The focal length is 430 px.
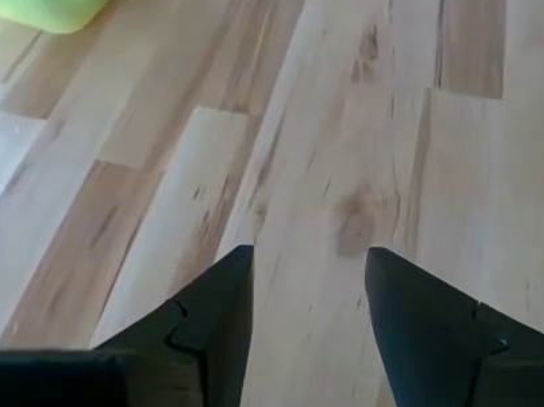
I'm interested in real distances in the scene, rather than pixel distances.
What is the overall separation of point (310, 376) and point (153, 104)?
0.181 meters

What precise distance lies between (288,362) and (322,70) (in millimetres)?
174

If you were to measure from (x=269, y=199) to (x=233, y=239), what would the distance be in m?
0.029

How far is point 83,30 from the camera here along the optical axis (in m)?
0.302

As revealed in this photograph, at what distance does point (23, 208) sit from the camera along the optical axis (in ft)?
0.785

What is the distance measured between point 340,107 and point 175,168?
102 millimetres

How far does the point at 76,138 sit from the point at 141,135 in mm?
39

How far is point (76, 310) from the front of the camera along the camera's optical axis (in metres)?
0.211

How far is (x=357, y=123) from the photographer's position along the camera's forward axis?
0.249 m

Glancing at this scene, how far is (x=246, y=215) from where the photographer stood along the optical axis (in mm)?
227

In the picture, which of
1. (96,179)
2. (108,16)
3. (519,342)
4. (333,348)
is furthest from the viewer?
(108,16)

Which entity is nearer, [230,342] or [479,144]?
[230,342]

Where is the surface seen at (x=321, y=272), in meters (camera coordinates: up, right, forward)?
(-0.034, 0.024, 0.211)

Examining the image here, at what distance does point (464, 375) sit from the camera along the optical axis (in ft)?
0.208

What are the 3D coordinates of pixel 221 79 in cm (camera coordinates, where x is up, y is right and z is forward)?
(7.9, -3.2, 27.2)

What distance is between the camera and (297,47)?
0.280m

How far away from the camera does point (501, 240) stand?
21.1 cm

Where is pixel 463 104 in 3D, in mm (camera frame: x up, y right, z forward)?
(58, 112, 250)

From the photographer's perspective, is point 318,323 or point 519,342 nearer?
point 519,342

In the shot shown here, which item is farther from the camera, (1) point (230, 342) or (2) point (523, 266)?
(2) point (523, 266)

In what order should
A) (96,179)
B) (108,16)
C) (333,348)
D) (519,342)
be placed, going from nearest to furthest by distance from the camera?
(519,342), (333,348), (96,179), (108,16)

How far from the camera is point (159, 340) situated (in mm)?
62
